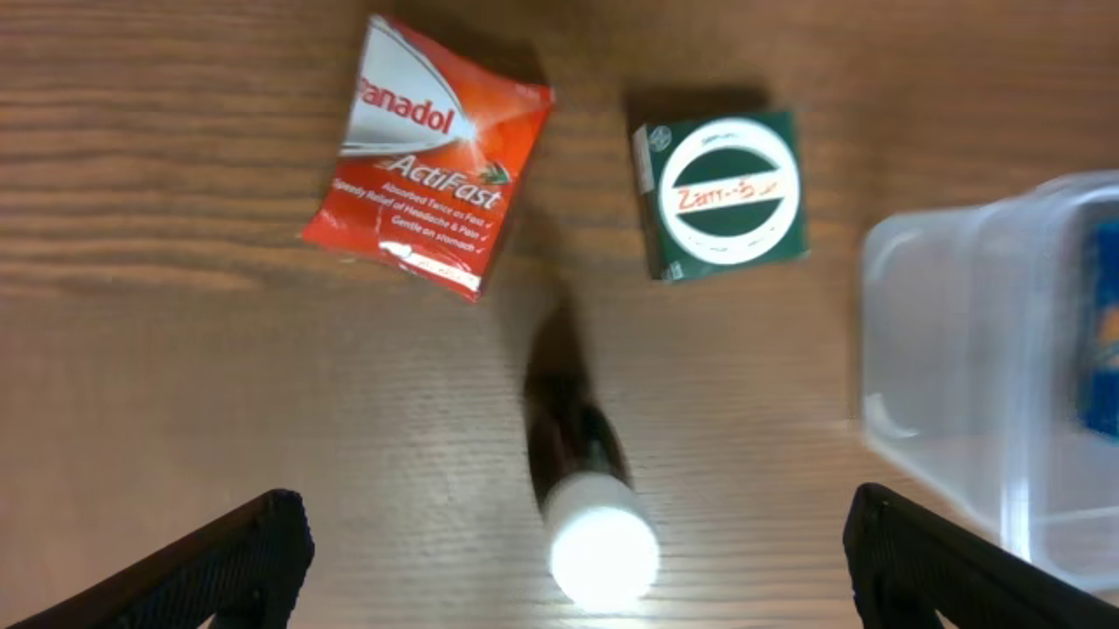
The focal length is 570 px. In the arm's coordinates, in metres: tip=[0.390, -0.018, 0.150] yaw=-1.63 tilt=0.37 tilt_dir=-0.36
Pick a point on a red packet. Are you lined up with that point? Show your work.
Red packet: pixel (444, 119)
Going straight down, the gripper lands at: (520, 353)
Offset right in the image ≈ -0.030 m
Offset up in the image ≈ 0.092 m
Image right, in the arm's axes = (cos(yaw), sin(yaw)) = (cos(-1.63), sin(-1.63)) = (-0.059, -0.998)
Image up, in the arm's axes = (-sin(yaw), cos(yaw)) = (0.998, -0.059)
Move = offset right × image right + offset up × image up = -0.030 × (-0.059, -0.998) + 0.092 × (0.998, -0.059) = (0.094, 0.025) m
Target = tip + move = (0.390, -0.018) + (0.094, 0.025) = (0.484, 0.007) m
Distance to move = √(0.094² + 0.025²) = 0.097 m
Lined up (within 0.02 m)? 0.097 ≥ 0.02, so no
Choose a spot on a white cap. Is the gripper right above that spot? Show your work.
White cap: pixel (604, 558)
Going straight down, the gripper lands at: (520, 353)
Offset right in the image ≈ 0.017 m
Offset up in the image ≈ -0.036 m
Image right, in the arm's axes = (cos(yaw), sin(yaw)) = (cos(-1.63), sin(-1.63)) = (-0.059, -0.998)
Image up, in the arm's axes = (-sin(yaw), cos(yaw)) = (0.998, -0.059)
Move = offset right × image right + offset up × image up = 0.017 × (-0.059, -0.998) + (-0.036) × (0.998, -0.059) = (-0.037, -0.015) m
Target = tip + move = (0.390, -0.018) + (-0.037, -0.015) = (0.353, -0.033) m
Distance to move = √((-0.037)² + (-0.015)²) = 0.040 m
Lined up (within 0.02 m)? 0.040 ≥ 0.02, so no
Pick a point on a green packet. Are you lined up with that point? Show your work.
Green packet: pixel (721, 189)
Going straight down, the gripper lands at: (520, 353)
Offset right in the image ≈ 0.078 m
Offset up in the image ≈ 0.071 m
Image right, in the arm's axes = (cos(yaw), sin(yaw)) = (cos(-1.63), sin(-1.63)) = (-0.059, -0.998)
Image up, in the arm's axes = (-sin(yaw), cos(yaw)) = (0.998, -0.059)
Move = offset right × image right + offset up × image up = 0.078 × (-0.059, -0.998) + 0.071 × (0.998, -0.059) = (0.066, -0.082) m
Target = tip + move = (0.390, -0.018) + (0.066, -0.082) = (0.456, -0.100) m
Distance to move = √(0.066² + (-0.082)²) = 0.105 m
Lined up (within 0.02 m)? 0.105 ≥ 0.02, so no
